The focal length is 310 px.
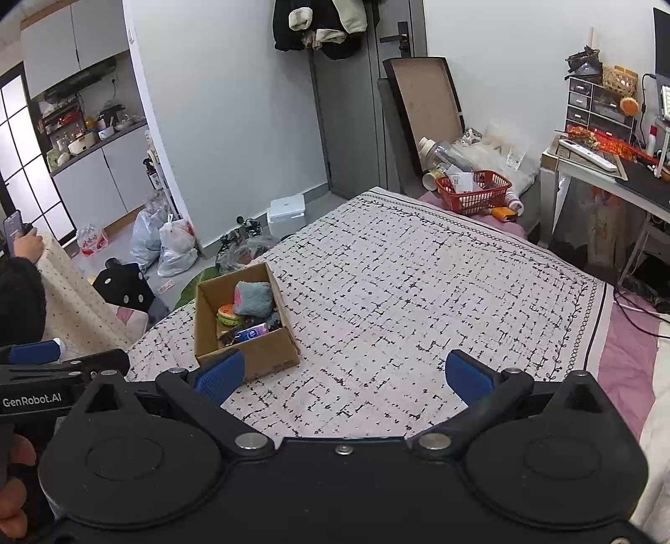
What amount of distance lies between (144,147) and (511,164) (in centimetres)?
249.2

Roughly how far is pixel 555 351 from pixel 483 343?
0.444 feet

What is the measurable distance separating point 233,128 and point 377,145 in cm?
73.8

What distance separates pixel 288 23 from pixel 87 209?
2033 mm

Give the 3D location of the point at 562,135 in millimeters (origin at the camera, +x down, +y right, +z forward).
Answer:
(-369, 575, 613)

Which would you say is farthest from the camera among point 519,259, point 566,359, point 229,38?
point 229,38

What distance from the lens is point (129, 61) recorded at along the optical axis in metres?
1.770

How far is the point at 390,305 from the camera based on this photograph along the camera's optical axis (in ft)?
1.897

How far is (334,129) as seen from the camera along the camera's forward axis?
164.8 cm

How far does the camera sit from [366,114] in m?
1.419

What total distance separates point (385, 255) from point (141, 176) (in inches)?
91.77

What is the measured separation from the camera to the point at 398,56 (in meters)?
1.086

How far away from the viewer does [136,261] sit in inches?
59.79

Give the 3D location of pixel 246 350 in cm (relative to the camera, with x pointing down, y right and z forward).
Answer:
(11.1, -14.6, 44.5)

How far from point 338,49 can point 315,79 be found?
38.4 cm

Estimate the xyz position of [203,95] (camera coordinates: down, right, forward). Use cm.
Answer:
(-85.0, -66.2, 118.4)

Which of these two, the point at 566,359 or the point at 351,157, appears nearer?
the point at 566,359

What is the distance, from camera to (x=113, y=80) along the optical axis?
5.773 feet

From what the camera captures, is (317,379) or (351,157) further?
(351,157)

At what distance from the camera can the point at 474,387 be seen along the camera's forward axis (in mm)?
98

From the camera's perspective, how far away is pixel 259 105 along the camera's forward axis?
140.8 cm

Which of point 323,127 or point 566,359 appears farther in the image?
point 323,127

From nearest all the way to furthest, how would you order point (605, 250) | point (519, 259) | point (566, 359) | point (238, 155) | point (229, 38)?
point (566, 359), point (519, 259), point (605, 250), point (229, 38), point (238, 155)
